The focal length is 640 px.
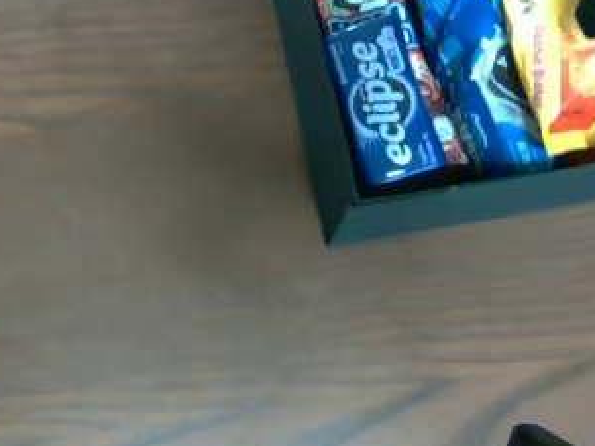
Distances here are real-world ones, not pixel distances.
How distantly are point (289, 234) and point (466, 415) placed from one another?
0.132 meters

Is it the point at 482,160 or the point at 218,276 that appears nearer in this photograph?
the point at 482,160

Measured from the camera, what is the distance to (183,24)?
393 mm

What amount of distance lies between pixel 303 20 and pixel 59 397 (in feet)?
0.783

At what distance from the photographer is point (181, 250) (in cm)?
35.7

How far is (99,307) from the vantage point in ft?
1.131

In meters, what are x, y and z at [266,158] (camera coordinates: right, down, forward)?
(-0.020, -0.038, 0.374)

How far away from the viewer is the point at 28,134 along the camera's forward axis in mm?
367

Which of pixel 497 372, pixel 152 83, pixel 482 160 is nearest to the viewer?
pixel 482 160

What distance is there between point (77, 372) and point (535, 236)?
26.3cm

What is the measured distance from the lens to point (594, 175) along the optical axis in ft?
1.030

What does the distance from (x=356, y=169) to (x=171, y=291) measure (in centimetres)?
12.2

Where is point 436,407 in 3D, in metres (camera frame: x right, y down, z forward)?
(0.071, 0.097, 0.346)

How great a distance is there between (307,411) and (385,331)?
0.198ft

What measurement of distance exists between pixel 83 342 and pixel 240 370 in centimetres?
8.8

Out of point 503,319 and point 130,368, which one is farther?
point 503,319

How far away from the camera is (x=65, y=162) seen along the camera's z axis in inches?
14.36

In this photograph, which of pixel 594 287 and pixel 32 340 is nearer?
pixel 32 340

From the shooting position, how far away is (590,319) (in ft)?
1.197

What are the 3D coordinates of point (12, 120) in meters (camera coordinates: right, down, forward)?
(-0.174, -0.063, 0.369)

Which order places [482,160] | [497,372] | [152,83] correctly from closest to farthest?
1. [482,160]
2. [497,372]
3. [152,83]

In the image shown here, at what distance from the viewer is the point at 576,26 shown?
31.1cm

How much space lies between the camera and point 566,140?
321mm
